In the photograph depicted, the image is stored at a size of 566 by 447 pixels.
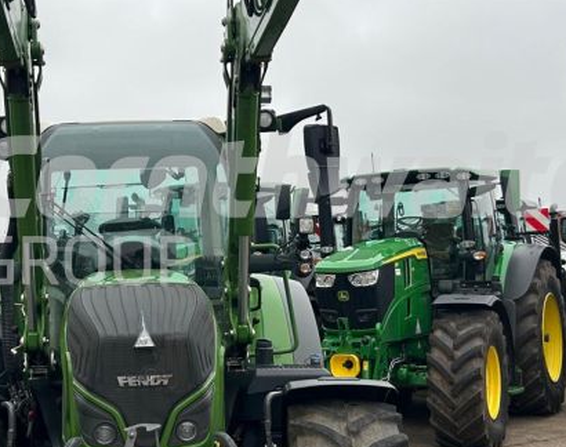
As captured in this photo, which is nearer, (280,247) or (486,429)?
(280,247)

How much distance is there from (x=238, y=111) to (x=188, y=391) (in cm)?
130

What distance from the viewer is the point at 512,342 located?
10260 millimetres

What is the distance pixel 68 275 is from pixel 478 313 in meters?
5.27

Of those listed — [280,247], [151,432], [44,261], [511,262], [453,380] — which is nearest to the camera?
[151,432]

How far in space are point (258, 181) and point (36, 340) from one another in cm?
115

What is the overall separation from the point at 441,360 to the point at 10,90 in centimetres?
541

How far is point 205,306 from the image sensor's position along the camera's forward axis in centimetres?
375

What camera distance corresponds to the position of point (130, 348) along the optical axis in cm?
354

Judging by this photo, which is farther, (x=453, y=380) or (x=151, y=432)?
(x=453, y=380)

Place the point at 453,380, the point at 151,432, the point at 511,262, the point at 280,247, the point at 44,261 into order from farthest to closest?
the point at 511,262 → the point at 453,380 → the point at 280,247 → the point at 44,261 → the point at 151,432

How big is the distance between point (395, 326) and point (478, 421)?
1368 millimetres

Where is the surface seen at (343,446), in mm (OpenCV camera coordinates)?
(204, 778, 3627)

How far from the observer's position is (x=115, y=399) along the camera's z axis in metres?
3.54

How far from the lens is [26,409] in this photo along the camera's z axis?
4.25m

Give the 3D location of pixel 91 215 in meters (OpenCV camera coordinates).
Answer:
(-0.87, -0.03, 4.57)

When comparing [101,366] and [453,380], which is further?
[453,380]

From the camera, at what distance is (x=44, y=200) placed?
14.9 ft

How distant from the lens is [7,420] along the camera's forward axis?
3946mm

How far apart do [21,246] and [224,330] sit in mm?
941

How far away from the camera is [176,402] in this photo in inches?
141

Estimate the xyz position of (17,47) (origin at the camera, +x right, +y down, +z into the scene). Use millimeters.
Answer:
(-1045, -694, 3925)

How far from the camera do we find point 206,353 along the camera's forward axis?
3.67 m
